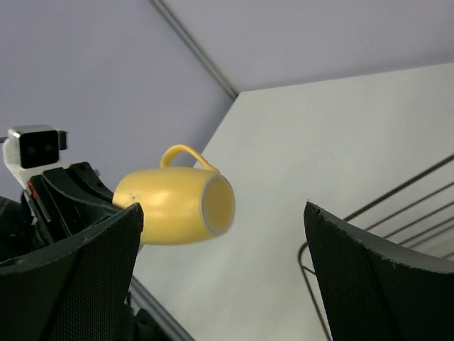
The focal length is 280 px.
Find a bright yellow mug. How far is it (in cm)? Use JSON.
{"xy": [186, 202], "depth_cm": 22.8}
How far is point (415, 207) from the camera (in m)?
0.43
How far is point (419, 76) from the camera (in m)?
0.57
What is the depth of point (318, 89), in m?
0.75
